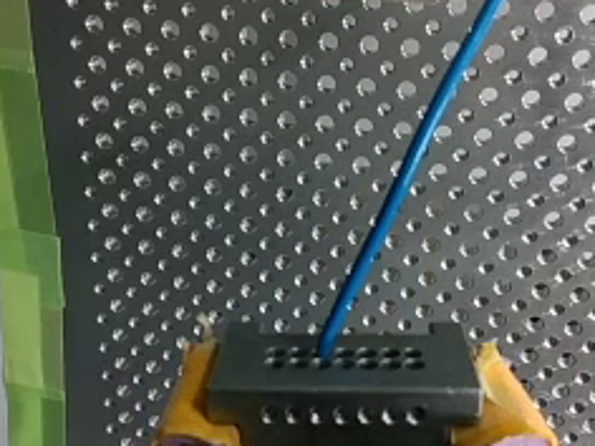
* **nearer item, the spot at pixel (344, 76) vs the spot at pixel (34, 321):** the spot at pixel (344, 76)
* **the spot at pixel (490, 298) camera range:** 40.5 centimetres
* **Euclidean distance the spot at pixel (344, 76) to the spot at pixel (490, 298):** 14.2 centimetres
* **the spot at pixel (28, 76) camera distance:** 41.3 centimetres
